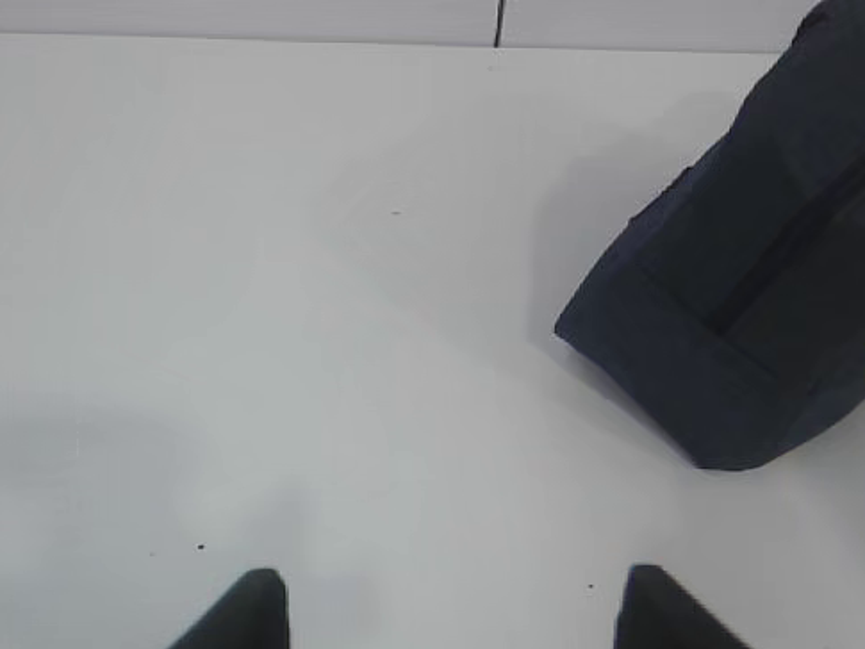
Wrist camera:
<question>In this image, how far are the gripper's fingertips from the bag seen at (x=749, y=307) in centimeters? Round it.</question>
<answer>29cm.</answer>
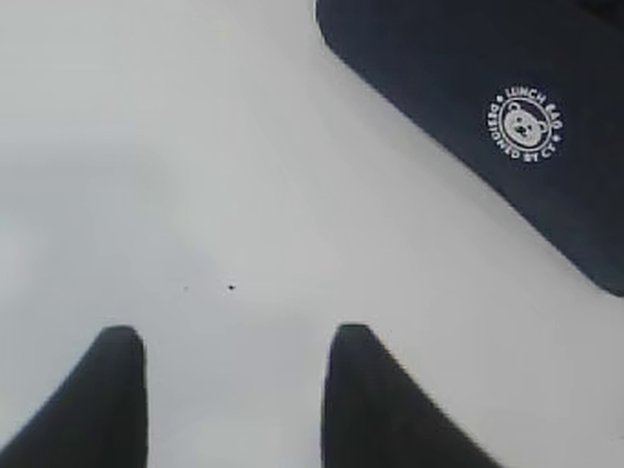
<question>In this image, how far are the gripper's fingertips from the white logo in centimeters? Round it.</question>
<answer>27cm.</answer>
